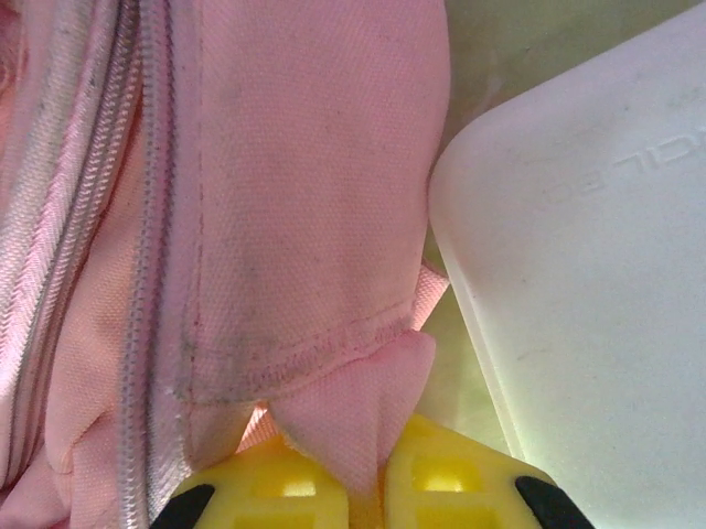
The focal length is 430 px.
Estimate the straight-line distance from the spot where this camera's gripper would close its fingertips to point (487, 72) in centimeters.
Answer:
8.9

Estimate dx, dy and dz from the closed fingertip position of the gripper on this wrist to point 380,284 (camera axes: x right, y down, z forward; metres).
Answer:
(0.003, -0.032, 0.001)

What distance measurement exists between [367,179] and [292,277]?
0.025 metres

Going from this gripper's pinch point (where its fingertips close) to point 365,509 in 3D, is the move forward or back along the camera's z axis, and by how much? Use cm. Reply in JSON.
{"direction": "back", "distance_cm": 2.8}

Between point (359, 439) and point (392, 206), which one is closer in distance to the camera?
point (359, 439)

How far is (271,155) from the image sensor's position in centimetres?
7.5

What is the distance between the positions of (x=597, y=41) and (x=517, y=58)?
1.6 cm

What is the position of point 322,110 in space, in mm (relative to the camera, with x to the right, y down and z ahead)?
(-6, -28, 79)

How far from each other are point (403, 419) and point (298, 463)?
0.023 meters

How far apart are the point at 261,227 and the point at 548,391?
0.222 feet

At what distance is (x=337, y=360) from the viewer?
8.4 centimetres

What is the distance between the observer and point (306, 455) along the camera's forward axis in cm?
7.1

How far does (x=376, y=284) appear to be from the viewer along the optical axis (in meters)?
0.093

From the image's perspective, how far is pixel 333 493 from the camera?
0.061 m

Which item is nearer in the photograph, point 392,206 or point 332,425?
point 332,425

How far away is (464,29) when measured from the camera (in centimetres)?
10.3

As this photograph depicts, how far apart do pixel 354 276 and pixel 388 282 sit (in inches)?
0.41

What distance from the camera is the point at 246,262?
0.076 metres

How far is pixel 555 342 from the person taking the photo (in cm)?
8.7

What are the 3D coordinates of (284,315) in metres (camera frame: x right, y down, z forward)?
(-0.013, 0.009, 0.079)

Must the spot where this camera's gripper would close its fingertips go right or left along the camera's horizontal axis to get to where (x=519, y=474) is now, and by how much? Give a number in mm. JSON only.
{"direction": "right", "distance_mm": 23}

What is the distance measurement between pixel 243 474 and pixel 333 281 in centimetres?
3.7

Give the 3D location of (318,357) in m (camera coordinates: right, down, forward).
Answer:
(-0.007, 0.018, 0.081)

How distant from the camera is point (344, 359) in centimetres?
8.5
